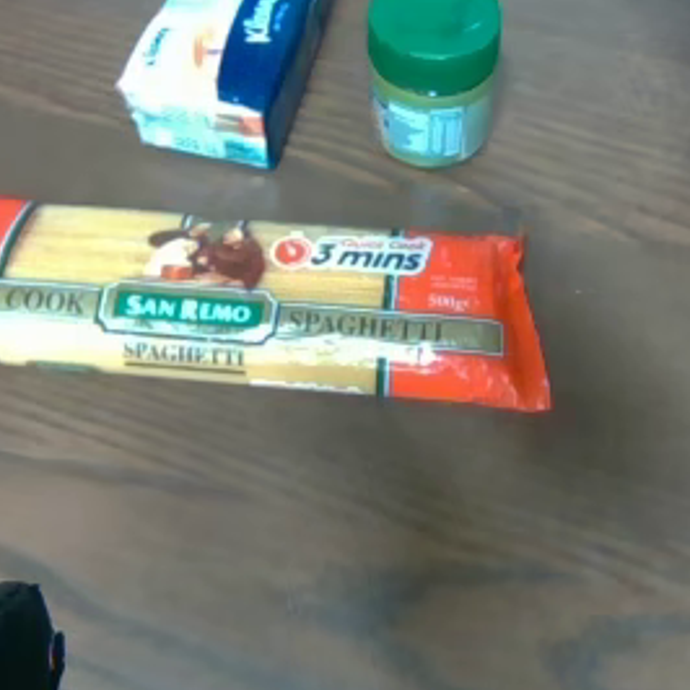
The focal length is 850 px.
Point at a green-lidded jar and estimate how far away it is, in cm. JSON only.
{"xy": [437, 11], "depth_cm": 40.4}
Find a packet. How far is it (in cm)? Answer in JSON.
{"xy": [11, 281], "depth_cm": 38.3}
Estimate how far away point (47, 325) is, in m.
0.378
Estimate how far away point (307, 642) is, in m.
0.346
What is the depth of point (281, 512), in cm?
37.0
